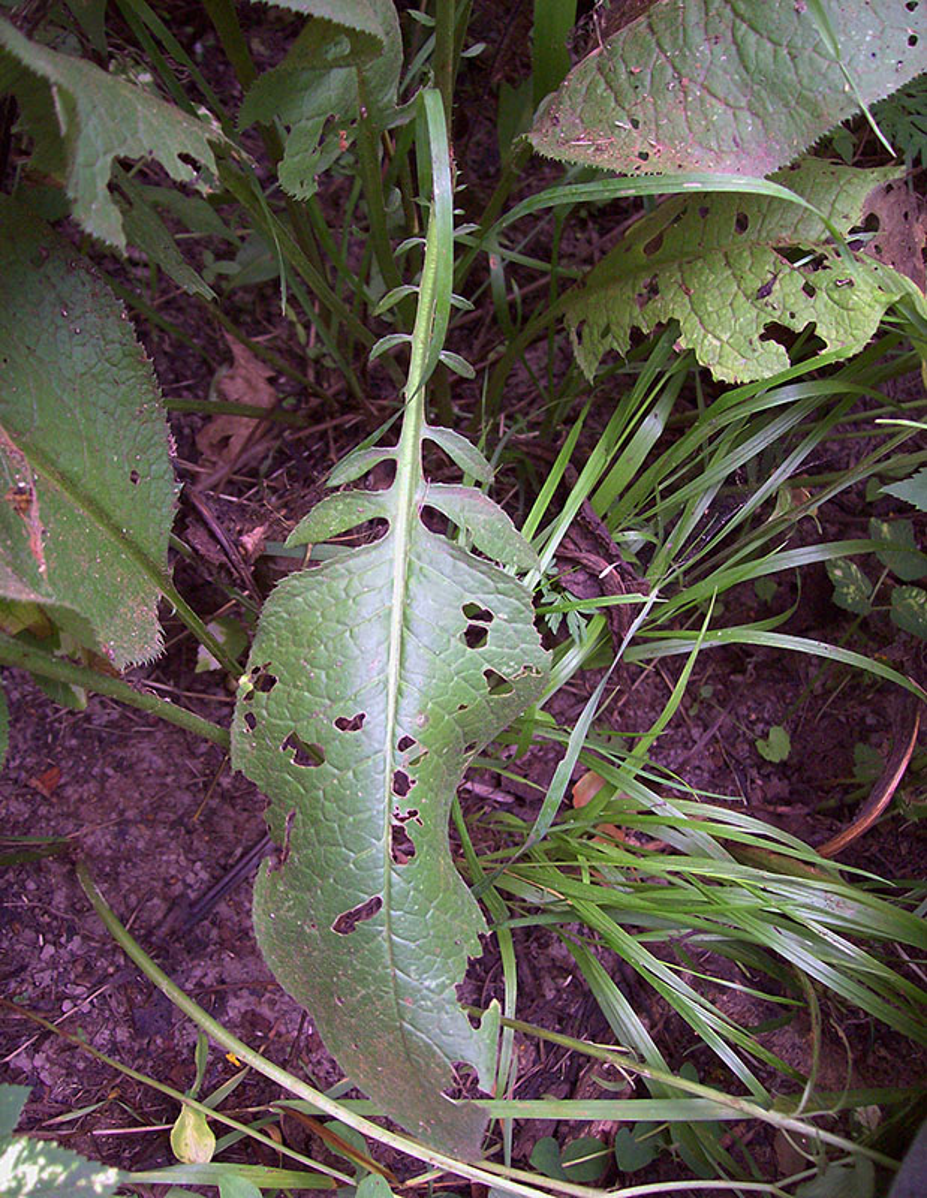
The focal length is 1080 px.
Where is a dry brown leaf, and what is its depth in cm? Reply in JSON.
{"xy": [237, 391], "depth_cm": 46.9}
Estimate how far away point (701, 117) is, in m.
0.338
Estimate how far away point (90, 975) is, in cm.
38.9
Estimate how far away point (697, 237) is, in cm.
36.6
